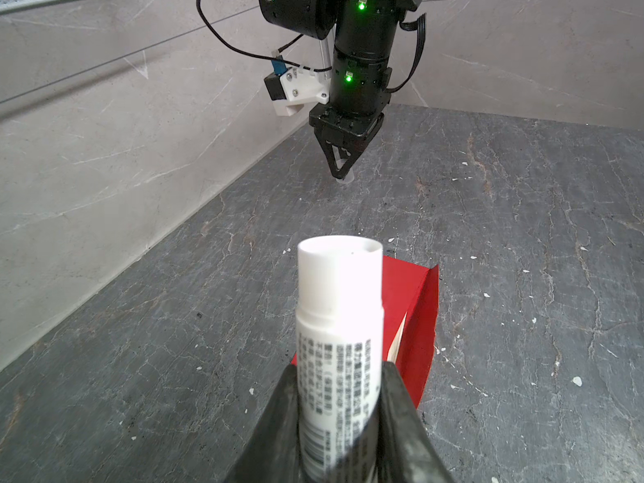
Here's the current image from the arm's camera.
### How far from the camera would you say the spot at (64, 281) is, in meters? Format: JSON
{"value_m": 0.417}

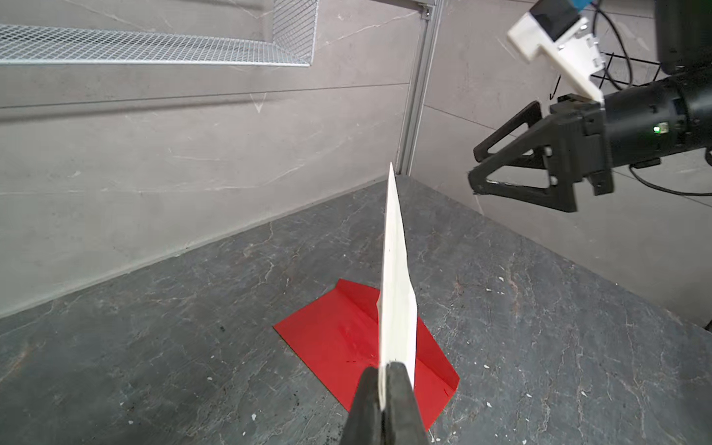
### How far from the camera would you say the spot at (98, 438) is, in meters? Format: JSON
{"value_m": 0.346}

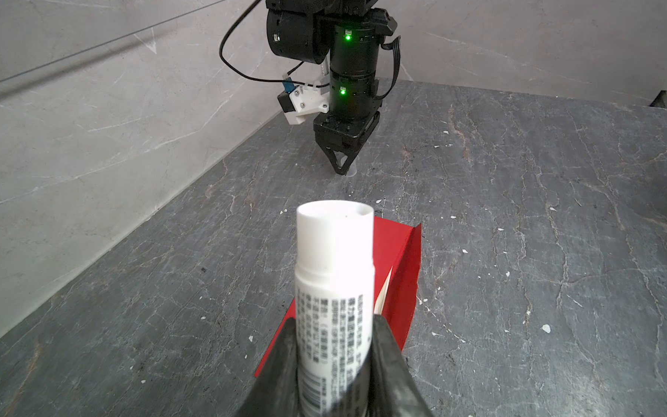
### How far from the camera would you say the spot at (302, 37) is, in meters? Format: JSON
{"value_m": 0.269}

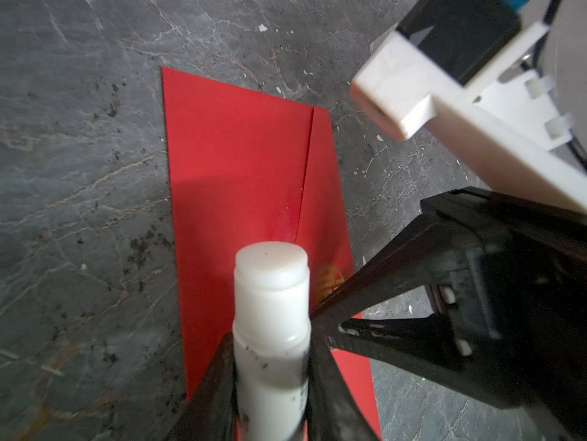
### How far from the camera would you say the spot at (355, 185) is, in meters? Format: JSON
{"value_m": 0.184}

